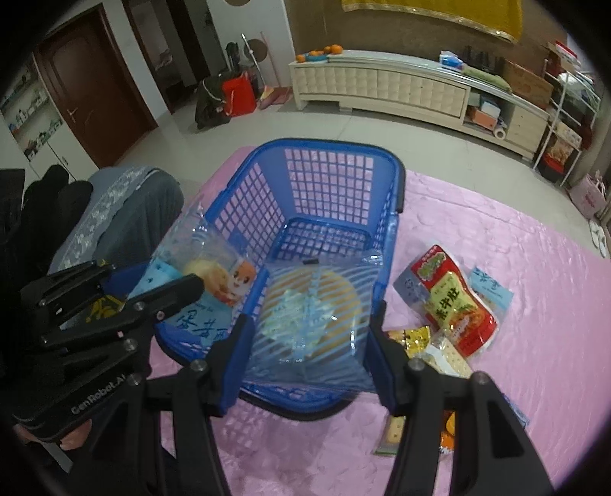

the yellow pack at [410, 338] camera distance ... 231 mm
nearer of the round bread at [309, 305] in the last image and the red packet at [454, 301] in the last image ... The round bread
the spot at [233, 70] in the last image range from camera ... 1340 mm
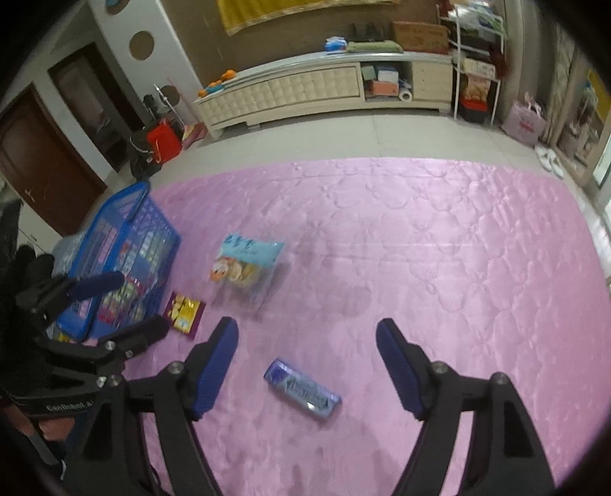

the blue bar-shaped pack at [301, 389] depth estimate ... 202 mm
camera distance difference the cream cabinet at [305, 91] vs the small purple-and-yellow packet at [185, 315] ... 880 mm
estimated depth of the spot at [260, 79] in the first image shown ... 1469 mm
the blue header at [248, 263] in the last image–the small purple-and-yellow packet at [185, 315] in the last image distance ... 126 mm
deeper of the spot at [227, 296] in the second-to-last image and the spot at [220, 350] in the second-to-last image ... The spot at [227, 296] in the second-to-last image
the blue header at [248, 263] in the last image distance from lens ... 274 mm
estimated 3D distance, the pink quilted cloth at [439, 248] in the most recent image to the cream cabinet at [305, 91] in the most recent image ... 1375 mm
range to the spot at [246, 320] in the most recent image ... 274 mm
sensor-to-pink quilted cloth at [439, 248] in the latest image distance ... 260 mm
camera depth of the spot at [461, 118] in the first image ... 989 mm
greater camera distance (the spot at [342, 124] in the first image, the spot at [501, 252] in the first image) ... The spot at [342, 124] in the first image
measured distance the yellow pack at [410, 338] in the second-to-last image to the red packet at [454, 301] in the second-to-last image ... 64 mm
